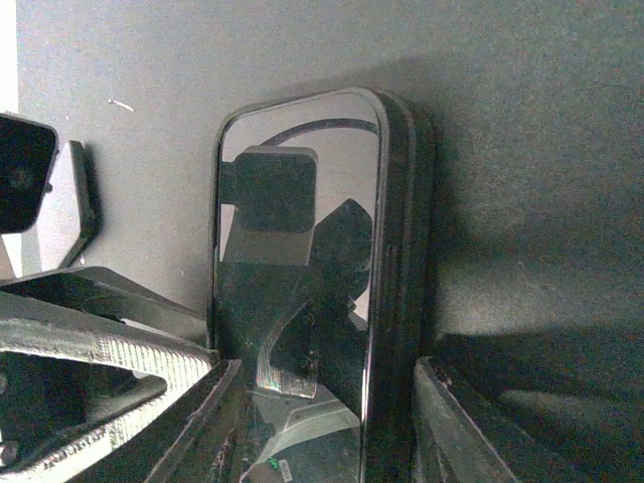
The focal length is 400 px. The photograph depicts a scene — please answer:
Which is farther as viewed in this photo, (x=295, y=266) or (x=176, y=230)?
(x=176, y=230)

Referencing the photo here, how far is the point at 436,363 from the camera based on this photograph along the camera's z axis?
8.6cm

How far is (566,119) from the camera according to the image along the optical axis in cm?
7.3

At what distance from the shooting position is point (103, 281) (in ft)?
0.504

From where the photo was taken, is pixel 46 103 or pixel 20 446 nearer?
pixel 20 446

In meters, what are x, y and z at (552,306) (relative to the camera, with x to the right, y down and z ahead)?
(0.046, 0.012, 0.076)

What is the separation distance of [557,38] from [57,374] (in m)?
0.174

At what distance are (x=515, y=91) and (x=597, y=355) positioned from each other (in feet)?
0.175

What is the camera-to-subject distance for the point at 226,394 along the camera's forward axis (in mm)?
79

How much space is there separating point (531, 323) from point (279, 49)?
0.109m

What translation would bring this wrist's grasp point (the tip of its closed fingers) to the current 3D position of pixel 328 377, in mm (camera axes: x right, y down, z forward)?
(0, -1, -1)

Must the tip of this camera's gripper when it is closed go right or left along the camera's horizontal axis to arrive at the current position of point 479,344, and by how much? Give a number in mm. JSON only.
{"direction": "right", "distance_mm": 33}

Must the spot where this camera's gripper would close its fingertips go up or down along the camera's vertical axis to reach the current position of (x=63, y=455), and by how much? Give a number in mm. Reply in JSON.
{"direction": "down", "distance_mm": 31}

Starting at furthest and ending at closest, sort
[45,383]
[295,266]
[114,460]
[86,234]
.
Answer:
[86,234] → [45,383] → [295,266] → [114,460]

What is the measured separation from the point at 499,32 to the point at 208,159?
4.56 inches

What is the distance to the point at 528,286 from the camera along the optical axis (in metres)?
0.079

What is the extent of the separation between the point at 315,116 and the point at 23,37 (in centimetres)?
46.9

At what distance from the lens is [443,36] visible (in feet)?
0.293

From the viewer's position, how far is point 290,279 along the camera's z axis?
10.3 centimetres

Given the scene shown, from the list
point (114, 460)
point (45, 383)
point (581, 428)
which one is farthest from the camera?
point (45, 383)

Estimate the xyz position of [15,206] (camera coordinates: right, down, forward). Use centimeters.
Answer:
(-11.3, -1.4, 14.6)

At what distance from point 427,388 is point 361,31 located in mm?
91

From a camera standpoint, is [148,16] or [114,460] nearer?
[114,460]

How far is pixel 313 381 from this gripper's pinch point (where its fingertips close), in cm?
0.5

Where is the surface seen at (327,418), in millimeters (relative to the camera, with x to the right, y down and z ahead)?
(2, 43, 95)

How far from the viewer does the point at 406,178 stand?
0.284 feet

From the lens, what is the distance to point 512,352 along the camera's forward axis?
0.082 meters
